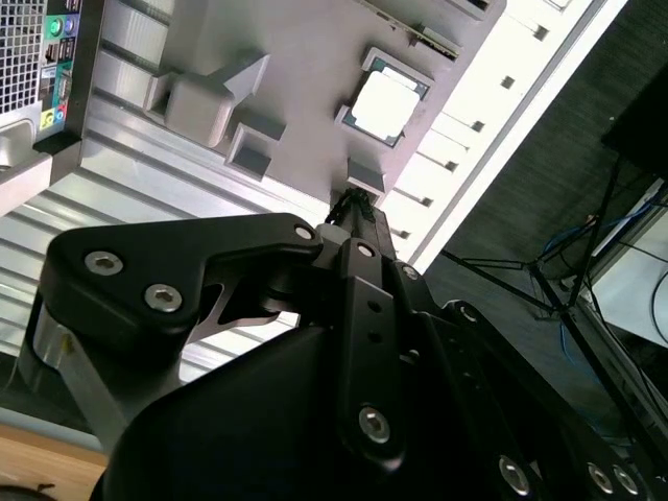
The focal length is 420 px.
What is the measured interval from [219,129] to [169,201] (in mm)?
208

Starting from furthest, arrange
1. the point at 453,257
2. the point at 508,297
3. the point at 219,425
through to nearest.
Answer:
the point at 508,297 → the point at 453,257 → the point at 219,425

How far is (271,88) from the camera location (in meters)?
0.331

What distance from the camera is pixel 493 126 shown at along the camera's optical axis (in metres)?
0.347

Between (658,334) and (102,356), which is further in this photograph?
(658,334)

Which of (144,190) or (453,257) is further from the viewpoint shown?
(453,257)

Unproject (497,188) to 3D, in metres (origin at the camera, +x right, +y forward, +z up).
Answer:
(0.509, 1.275, 0.182)

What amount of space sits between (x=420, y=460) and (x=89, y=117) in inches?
15.49

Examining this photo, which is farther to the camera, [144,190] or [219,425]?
[144,190]

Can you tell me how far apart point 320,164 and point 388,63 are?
10.0cm

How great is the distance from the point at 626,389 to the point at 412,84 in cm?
107.0

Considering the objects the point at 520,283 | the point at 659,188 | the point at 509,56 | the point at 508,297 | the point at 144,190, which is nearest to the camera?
the point at 509,56

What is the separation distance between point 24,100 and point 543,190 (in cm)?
131.8

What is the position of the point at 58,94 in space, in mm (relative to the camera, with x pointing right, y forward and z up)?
(-211, 315, 118)

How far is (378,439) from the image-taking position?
64 millimetres

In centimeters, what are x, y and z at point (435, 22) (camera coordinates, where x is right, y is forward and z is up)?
(7.6, 30.2, 16.6)

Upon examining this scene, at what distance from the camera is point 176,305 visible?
0.247 feet

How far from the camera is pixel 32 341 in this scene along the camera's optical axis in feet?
0.273

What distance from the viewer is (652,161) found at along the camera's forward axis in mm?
1012

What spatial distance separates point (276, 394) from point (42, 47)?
320 mm

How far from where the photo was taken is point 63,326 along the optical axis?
7.5 cm

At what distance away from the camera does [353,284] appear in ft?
0.331

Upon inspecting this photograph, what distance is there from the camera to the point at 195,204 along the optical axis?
1.299ft
